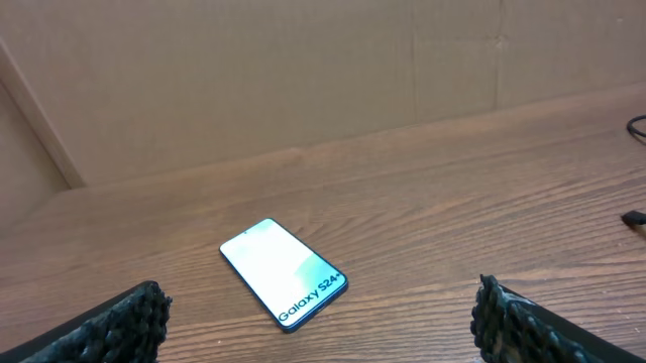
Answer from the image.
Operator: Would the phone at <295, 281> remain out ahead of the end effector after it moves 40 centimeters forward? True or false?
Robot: false
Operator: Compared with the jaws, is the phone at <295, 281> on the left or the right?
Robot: Should be left.
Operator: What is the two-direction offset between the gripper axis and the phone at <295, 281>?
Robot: Go 2.7 centimeters to the left and 15.5 centimeters down.
